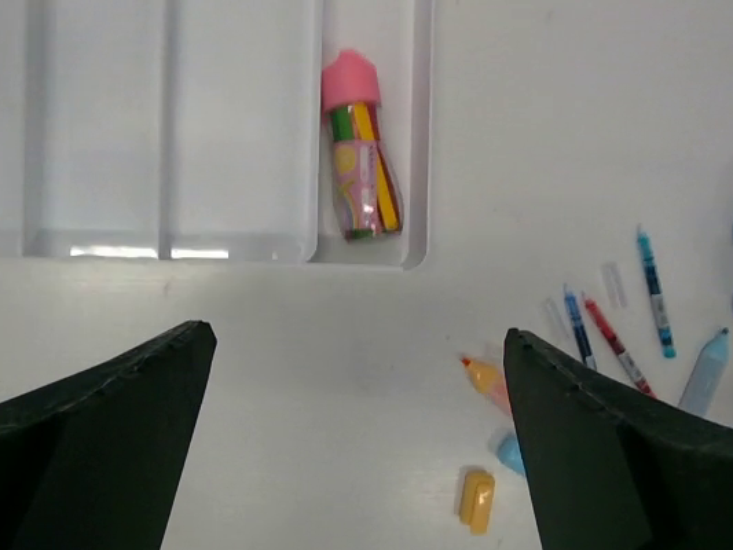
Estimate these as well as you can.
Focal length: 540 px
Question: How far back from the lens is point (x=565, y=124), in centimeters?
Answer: About 45.0 centimeters.

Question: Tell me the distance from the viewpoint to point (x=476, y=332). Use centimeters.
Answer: It's about 43.5 centimeters away.

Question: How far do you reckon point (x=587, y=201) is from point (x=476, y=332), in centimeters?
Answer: Around 14.9 centimeters, point to point.

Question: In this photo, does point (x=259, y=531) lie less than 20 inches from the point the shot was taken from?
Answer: Yes.

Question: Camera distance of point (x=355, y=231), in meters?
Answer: About 0.370 meters from the camera.

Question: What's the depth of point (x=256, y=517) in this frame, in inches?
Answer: About 15.7 inches from the camera.

